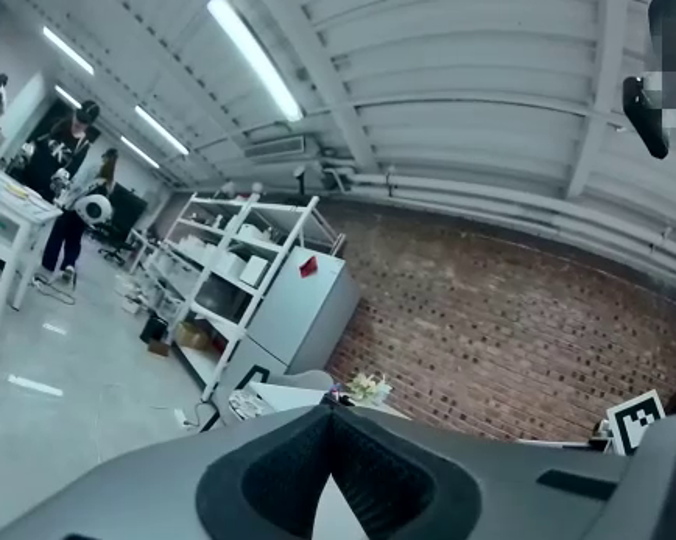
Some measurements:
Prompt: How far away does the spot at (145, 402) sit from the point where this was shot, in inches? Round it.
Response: It's 45 inches away.

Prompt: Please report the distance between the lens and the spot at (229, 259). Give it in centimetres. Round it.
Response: Depth: 232 centimetres.

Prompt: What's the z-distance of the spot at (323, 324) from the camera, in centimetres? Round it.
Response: 172 centimetres or so.

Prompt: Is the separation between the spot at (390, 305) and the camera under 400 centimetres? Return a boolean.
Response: True

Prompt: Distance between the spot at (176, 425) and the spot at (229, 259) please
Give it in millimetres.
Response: 1636 millimetres or so.

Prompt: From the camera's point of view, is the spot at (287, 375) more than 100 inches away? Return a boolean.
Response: False

